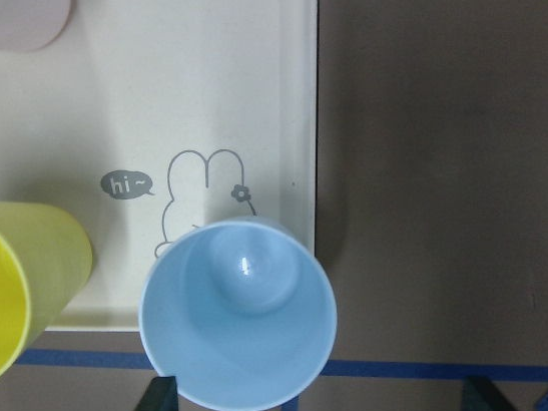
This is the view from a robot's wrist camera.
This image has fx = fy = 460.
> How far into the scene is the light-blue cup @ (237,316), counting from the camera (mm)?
246
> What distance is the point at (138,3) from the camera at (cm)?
24.2
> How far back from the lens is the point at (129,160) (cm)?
25.4
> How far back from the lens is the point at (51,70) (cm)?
24.7
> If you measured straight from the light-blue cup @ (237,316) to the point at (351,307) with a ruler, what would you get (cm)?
6.6
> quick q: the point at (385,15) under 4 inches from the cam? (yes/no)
No.
